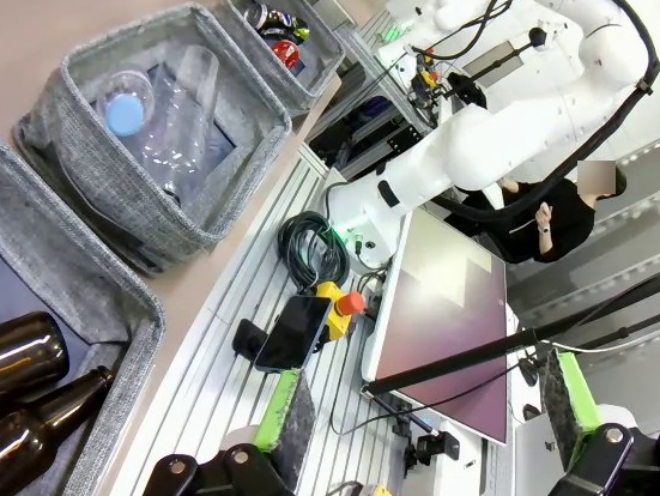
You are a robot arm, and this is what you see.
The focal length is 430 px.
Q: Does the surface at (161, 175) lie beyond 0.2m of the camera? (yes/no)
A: Yes.
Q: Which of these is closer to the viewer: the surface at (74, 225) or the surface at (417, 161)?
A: The surface at (74, 225).
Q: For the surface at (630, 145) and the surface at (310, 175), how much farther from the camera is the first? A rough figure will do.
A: About 1.94m.
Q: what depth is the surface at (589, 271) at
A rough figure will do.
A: About 2.66m.
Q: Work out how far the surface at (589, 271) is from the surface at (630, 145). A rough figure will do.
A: About 1.24m.
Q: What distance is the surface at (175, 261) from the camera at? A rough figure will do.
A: About 0.39m.
